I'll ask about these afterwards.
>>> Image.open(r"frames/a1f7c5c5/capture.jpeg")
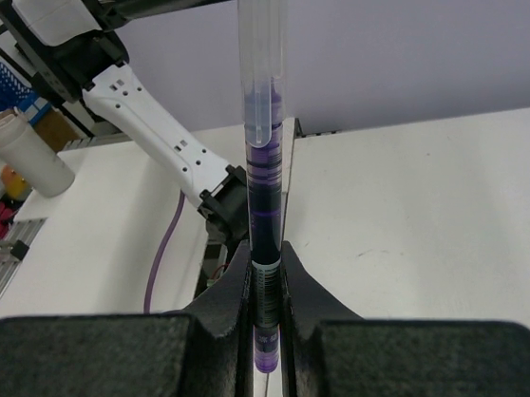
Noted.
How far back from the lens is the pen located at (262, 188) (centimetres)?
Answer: 9.3 cm
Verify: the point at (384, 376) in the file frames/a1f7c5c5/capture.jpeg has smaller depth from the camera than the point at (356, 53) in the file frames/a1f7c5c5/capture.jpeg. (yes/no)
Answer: yes
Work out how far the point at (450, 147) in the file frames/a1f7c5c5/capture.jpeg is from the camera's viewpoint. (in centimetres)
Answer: 59.6 cm
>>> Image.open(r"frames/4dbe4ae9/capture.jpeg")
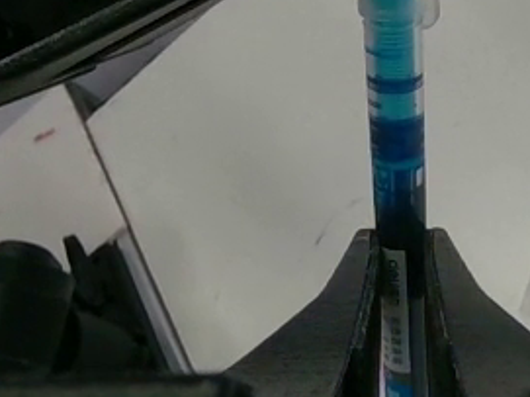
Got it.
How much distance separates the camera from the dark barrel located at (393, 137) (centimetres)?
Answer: 12.7 cm
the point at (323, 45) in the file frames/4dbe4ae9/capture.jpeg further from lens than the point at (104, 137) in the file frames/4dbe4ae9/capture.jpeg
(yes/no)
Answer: no
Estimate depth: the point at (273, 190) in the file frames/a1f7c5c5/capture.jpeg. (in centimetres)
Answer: 9.4 cm
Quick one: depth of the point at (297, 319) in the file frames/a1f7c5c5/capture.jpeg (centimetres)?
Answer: 7.5 cm
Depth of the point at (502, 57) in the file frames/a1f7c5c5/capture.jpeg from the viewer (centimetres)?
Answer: 58.9 cm
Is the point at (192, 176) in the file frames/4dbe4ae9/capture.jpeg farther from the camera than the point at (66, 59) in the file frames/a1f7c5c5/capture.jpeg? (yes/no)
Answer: yes
